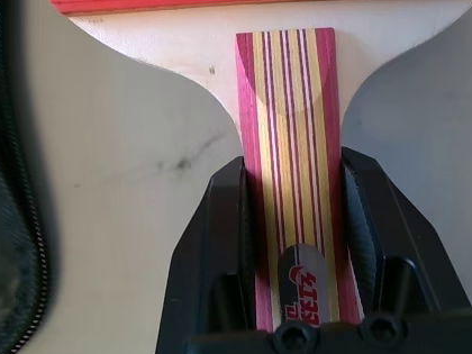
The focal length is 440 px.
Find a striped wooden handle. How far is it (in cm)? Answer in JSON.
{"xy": [305, 282], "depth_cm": 11.1}
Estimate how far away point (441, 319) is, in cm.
6.6
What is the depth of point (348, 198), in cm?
11.0
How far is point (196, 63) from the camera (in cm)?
11.0
